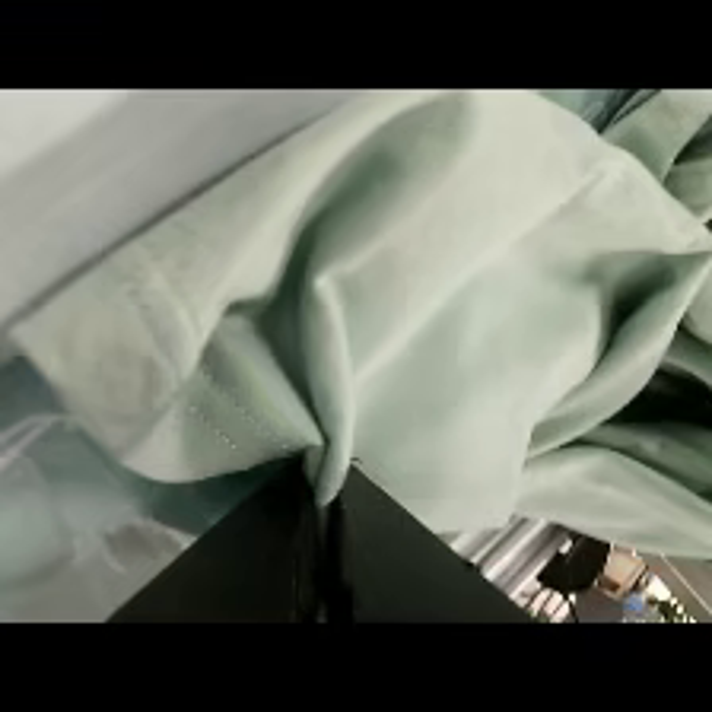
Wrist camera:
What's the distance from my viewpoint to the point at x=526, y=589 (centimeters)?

Approximately 65.9 cm.

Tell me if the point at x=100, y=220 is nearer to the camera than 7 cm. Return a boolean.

False

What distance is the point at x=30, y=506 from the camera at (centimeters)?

Approximately 13.7 cm.

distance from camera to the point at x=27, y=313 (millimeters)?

Approximately 115 mm.

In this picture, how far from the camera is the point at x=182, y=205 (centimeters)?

Approximately 12.5 cm.

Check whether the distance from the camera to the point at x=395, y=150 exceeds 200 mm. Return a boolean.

False

